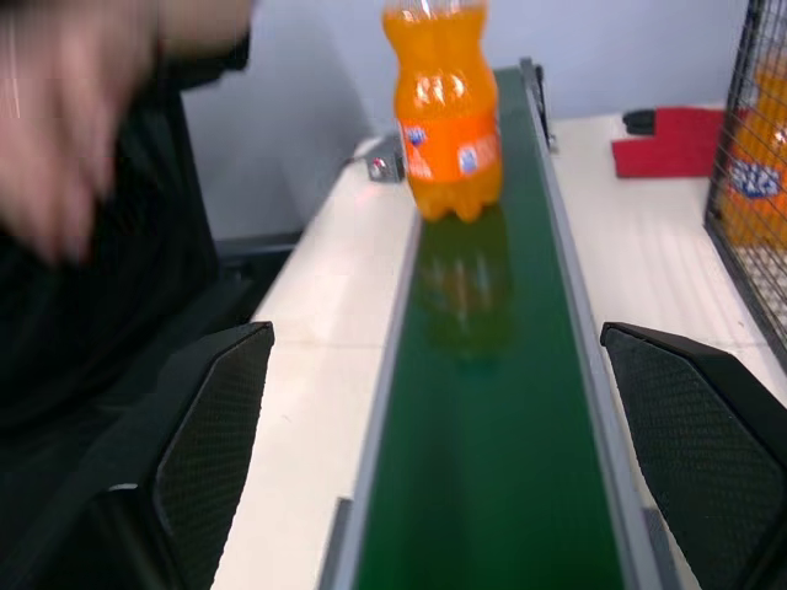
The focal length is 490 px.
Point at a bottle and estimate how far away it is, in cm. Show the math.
Location: (450, 117)
Opposite edges: (397, 116), (497, 104)
Span in the image = sqrt((497 - 397)**2 + (116 - 104)**2) = 101 px
True span ~ 6.0 cm
Distance = focal length * true span / span in the image = 490 * 6.0 / 101 = 29.1 cm
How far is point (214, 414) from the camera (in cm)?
7.1
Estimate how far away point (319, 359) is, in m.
0.352
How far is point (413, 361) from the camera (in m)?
0.213
